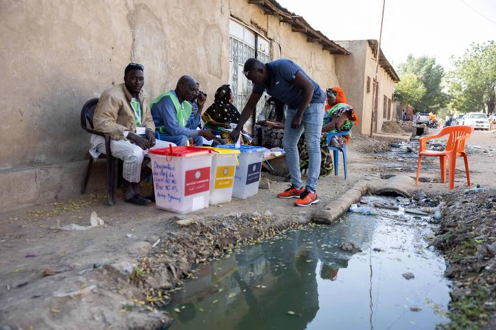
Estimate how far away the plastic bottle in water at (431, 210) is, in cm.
429.1
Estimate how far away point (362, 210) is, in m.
4.23
